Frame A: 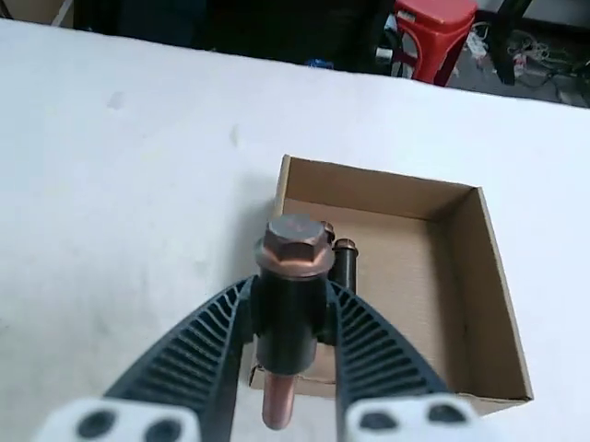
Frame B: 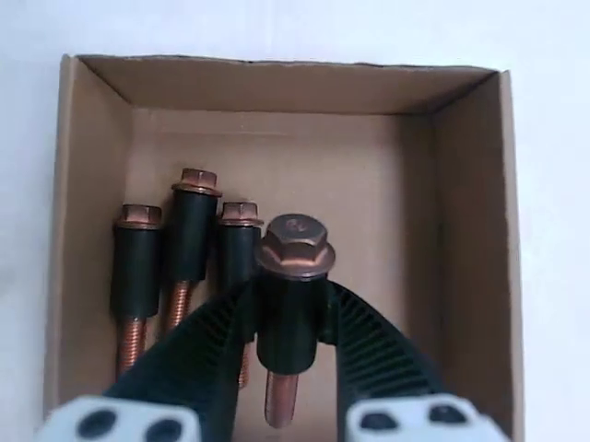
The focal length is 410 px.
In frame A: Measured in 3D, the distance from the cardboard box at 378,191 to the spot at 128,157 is 20 centimetres.
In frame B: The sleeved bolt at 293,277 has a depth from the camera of 11 centimetres.
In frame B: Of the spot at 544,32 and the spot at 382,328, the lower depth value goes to the spot at 382,328.
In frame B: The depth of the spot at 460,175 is 16 centimetres.
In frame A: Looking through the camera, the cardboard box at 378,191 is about 31 centimetres away.
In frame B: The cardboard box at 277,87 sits 15 centimetres from the camera.
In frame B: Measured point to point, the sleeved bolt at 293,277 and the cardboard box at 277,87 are 8 centimetres apart.
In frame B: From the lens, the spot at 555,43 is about 19 centimetres away.
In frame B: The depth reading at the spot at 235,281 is 16 centimetres.
